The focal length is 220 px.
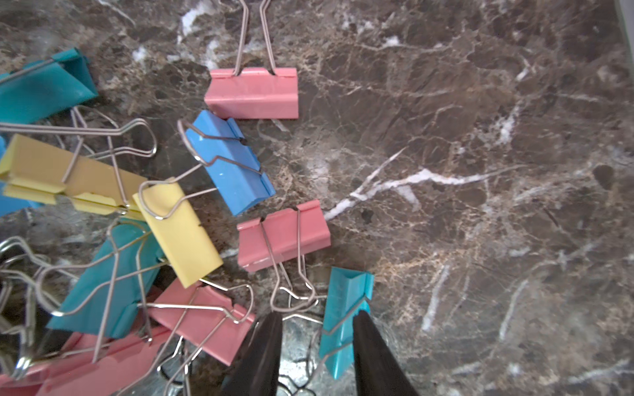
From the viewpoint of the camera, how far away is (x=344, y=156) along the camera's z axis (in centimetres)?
14.4

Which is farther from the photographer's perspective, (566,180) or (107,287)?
(566,180)

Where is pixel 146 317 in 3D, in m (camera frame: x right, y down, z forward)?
(-0.085, 0.056, 0.112)

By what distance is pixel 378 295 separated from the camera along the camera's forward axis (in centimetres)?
14.3

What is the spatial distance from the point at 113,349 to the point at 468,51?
25.5 cm

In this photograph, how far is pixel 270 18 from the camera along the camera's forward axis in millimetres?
143

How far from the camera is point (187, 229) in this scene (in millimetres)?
115

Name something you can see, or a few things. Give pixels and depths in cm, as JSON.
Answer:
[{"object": "teal clip", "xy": [344, 319], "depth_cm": 12.3}]

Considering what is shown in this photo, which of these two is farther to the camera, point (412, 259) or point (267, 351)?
point (412, 259)

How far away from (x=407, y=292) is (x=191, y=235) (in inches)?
5.27

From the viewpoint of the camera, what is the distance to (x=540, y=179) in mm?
153

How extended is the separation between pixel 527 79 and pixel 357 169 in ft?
0.444

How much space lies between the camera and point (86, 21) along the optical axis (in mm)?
135

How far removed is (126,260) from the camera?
4.34 inches

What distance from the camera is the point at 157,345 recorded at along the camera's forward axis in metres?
0.113

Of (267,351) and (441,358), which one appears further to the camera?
(441,358)

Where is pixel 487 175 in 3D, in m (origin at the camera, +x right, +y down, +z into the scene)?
(0.118, -0.015, 0.150)

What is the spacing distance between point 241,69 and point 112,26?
0.268 feet
